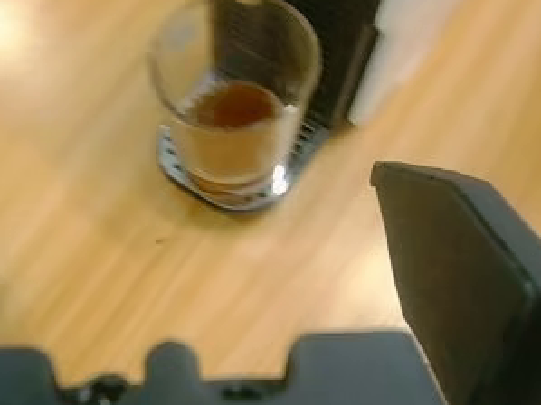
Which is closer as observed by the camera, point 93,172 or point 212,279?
point 212,279

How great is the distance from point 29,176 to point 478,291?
0.981 feet

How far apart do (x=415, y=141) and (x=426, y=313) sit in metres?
0.25

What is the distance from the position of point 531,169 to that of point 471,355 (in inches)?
10.99

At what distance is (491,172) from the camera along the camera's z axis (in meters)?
0.34

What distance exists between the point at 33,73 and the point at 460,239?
1.100 ft

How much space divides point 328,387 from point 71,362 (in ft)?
0.87

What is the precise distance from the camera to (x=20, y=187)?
32.1 cm

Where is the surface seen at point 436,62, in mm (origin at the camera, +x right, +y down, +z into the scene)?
(102, -87, 369)

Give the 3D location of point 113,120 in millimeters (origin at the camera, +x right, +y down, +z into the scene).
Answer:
(-102, -54, 343)

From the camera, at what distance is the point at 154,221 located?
31.8 centimetres

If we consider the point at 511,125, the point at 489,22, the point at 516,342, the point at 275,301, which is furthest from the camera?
the point at 489,22

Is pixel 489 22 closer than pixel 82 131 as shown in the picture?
No

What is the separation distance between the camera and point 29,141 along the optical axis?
1.096 feet

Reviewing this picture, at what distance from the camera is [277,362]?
29.2cm

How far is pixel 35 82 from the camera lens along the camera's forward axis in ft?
1.15

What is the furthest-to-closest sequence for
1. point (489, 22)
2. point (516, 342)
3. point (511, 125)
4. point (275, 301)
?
point (489, 22), point (511, 125), point (275, 301), point (516, 342)

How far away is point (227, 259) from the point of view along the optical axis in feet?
1.02

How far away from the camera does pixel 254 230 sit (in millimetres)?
319

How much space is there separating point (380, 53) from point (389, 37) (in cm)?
1.2

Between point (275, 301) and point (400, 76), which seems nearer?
point (275, 301)

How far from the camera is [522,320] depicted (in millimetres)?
82

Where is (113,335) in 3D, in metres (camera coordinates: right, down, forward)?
(-0.088, 0.075, 0.290)
